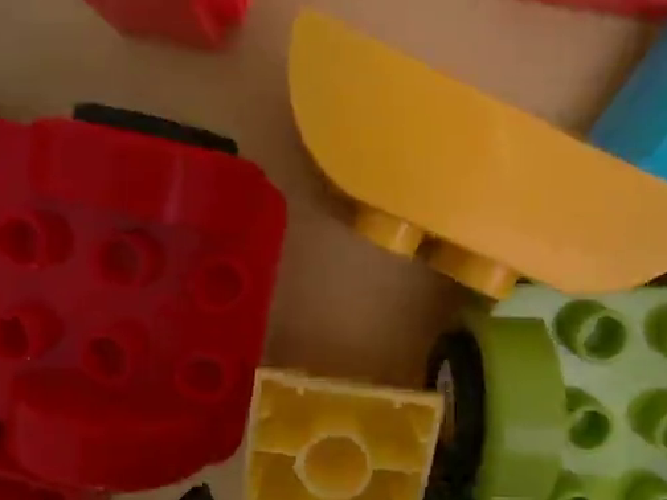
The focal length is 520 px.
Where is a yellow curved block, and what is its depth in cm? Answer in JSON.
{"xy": [481, 160], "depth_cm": 7.2}
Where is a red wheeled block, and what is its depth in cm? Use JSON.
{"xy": [135, 210], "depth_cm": 7.7}
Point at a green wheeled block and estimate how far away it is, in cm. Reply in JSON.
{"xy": [625, 438], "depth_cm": 9.0}
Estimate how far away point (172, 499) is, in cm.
12.1
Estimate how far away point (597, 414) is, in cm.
8.9
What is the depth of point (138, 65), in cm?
9.9
